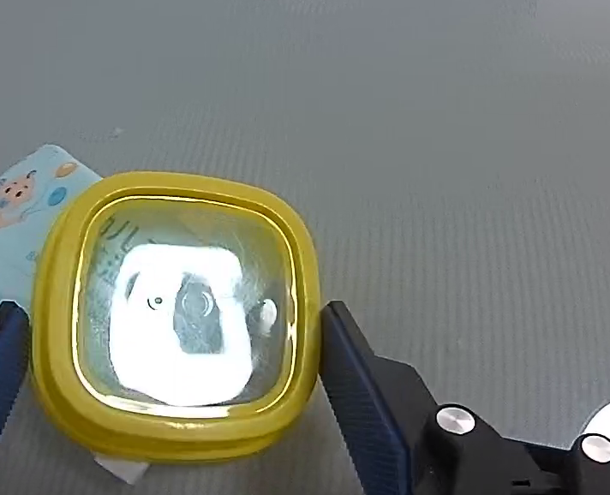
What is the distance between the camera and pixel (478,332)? 0.142 m.
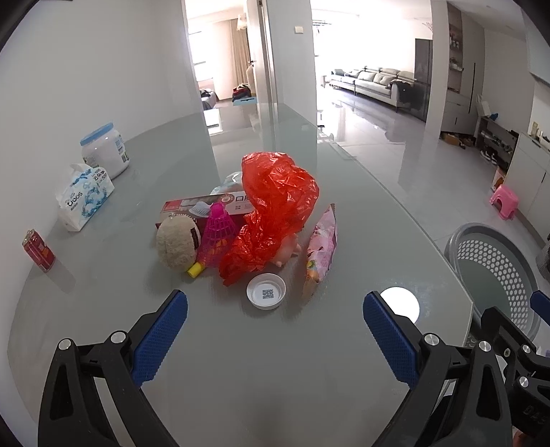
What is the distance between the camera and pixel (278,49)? 1.631 m.
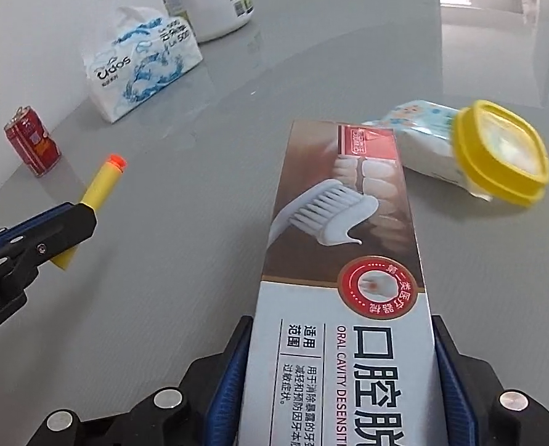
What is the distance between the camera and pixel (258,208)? 0.271 m.
